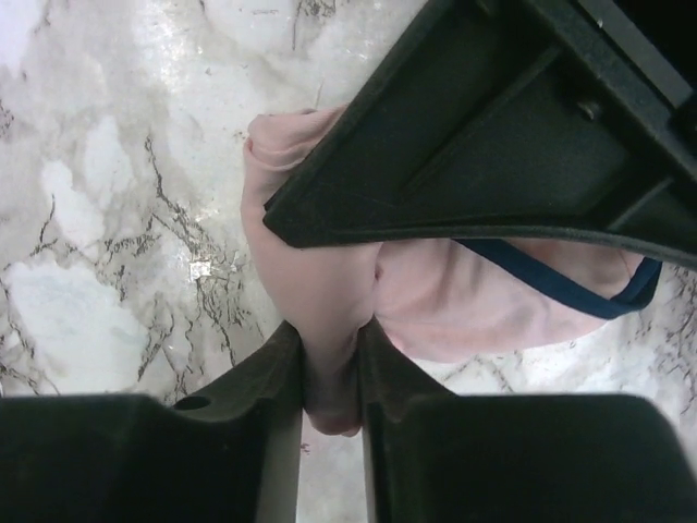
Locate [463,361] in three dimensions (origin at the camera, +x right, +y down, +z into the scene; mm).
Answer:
(43, 37, 164)

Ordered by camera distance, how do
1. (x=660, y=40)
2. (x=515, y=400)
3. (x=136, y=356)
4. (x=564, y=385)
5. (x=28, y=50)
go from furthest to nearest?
1. (x=564, y=385)
2. (x=136, y=356)
3. (x=28, y=50)
4. (x=660, y=40)
5. (x=515, y=400)

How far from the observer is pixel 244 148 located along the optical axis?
0.405 feet

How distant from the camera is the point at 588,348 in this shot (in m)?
0.17

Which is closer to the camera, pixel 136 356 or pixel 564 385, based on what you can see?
pixel 136 356

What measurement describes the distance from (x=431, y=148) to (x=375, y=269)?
51 millimetres

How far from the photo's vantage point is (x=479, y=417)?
0.108ft

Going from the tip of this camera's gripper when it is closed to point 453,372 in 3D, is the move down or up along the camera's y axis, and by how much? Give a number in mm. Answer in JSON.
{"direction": "down", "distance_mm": 22}

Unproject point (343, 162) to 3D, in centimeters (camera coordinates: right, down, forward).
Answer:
(-0.2, -2.5, 10.5)

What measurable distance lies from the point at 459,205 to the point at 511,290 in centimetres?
5.0

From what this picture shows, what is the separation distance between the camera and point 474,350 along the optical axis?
0.15 metres

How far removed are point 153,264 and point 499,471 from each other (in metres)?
0.14

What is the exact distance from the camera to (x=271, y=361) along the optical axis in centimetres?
9.7

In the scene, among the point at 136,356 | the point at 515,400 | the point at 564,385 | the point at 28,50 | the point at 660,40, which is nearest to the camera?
the point at 515,400

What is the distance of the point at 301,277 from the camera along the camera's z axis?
5.02 inches

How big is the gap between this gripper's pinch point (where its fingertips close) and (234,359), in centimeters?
4.0

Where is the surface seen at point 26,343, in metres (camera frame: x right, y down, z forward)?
(-0.112, 0.027, 0.145)

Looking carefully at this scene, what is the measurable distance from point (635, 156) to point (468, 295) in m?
0.07

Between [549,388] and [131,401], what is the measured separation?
174 millimetres

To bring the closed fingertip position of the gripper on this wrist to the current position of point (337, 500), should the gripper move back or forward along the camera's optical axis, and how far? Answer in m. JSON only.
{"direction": "forward", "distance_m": 0.029}

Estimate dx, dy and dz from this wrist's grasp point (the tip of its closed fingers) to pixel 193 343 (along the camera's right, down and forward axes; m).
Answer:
(-0.050, 0.009, 0.003)

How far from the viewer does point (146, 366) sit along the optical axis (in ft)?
0.50

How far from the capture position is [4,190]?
0.430 feet

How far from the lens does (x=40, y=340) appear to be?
5.73 inches

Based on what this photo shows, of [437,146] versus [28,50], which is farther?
[28,50]

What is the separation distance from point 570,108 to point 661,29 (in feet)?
0.08
